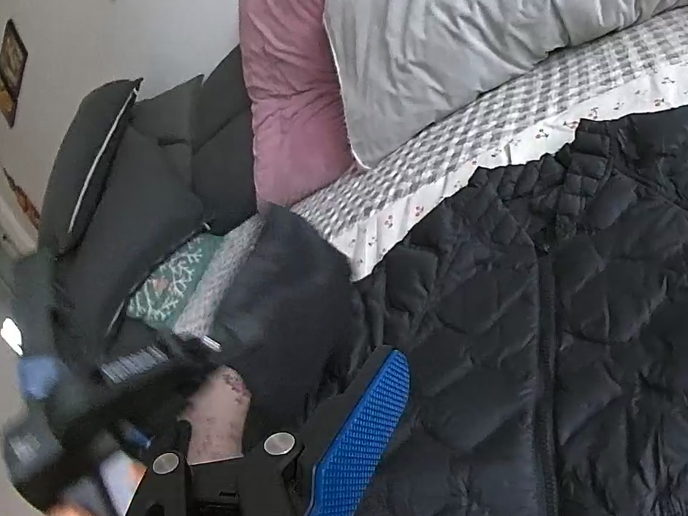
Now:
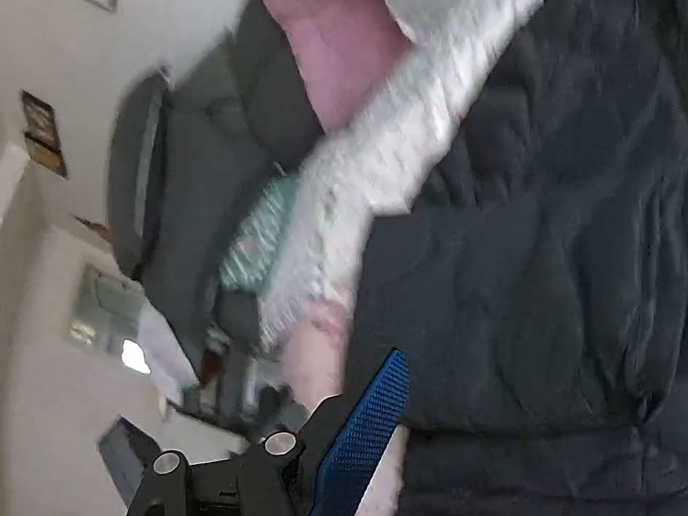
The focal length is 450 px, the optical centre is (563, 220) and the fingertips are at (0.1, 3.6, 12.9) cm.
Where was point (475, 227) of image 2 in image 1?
[381, 344]
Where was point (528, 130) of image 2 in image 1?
[433, 285]
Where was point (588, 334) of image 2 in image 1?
[449, 431]
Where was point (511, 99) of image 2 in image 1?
[426, 255]
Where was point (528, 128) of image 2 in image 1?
[433, 283]
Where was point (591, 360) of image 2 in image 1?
[447, 447]
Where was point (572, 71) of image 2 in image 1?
[474, 250]
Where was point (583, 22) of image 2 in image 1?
[490, 214]
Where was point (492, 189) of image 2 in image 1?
[398, 320]
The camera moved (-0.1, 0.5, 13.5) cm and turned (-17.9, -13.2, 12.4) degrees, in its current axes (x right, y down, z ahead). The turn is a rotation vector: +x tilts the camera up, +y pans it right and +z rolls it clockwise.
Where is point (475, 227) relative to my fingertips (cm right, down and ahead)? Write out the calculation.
Match in image 1: (381, 344)
Lens distortion: too large to triangulate
Depth by eye ≈ 29.7 cm
Right of the camera = (x - centre x) × depth / focal length = (475 - 563) × 29.7 / 450 = -5.8 cm
Down from the camera = (y - centre y) × depth / focal length = (227 - 220) × 29.7 / 450 = 0.5 cm
From the fingertips = (right, down, depth) - fingertips = (-5.8, 0.5, 29.7) - (0.1, 3.6, 12.9) = (-5.9, -3.1, 16.8) cm
If I closed now, would that point be between the fingertips? no
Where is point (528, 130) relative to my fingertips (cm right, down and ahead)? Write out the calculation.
Match in image 1: (433, 285)
Lens distortion: too large to triangulate
Depth by eye ≈ 32.0 cm
Right of the camera = (x - centre x) × depth / focal length = (528 - 563) × 32.0 / 450 = -2.5 cm
Down from the camera = (y - centre y) × depth / focal length = (130 - 220) × 32.0 / 450 = -6.4 cm
From the fingertips = (right, down, depth) - fingertips = (-2.5, -6.4, 32.0) - (0.1, 3.6, 12.9) = (-2.6, -10.0, 19.1) cm
If I closed now, would that point be between the fingertips? no
